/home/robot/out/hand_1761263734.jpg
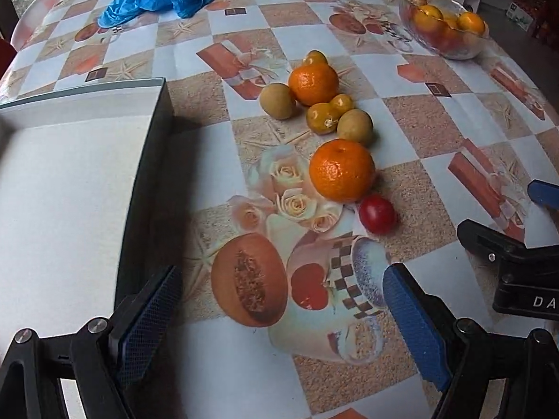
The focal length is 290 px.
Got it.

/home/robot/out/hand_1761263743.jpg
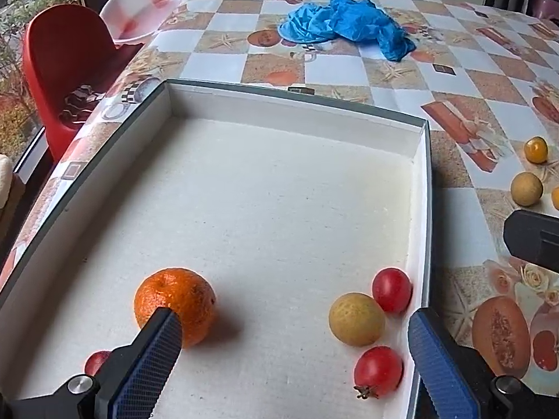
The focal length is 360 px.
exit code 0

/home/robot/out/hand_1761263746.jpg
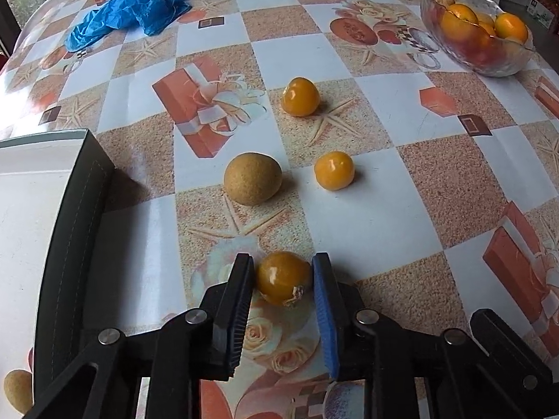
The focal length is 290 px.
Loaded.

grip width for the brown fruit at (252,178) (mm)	27
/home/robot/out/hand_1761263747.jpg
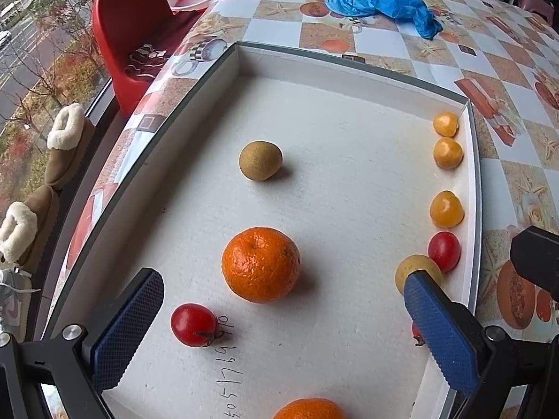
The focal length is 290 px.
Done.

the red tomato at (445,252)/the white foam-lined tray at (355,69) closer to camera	red tomato
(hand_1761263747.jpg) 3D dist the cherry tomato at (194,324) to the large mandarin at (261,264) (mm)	46
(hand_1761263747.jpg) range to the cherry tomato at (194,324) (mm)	125
